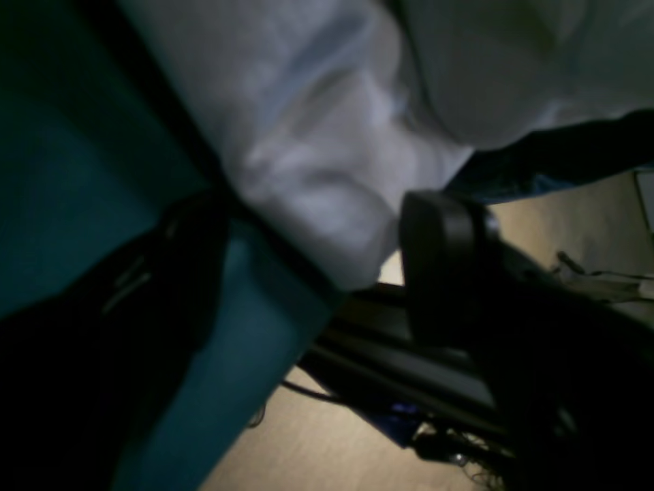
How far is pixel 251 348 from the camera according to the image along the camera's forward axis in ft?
0.405

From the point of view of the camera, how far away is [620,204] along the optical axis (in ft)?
7.203

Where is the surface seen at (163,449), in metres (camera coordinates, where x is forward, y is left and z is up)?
(0.111, 0.050, -0.062)

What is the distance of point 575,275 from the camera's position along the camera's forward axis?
182.7cm

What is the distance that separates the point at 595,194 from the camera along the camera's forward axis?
199.3cm

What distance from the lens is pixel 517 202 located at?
1.573 metres

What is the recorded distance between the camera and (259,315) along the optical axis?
124 millimetres

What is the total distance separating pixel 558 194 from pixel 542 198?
159mm

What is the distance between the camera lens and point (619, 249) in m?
2.246

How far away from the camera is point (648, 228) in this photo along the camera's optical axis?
98.84 inches

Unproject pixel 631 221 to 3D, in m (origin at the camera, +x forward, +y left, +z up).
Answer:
(2.327, -1.920, 0.149)

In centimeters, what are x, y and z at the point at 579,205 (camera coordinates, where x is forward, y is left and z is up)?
(190.0, -129.6, 20.5)

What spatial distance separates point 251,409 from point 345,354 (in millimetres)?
127

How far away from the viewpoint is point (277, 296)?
12.7cm

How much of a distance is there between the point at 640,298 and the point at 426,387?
189.4 centimetres
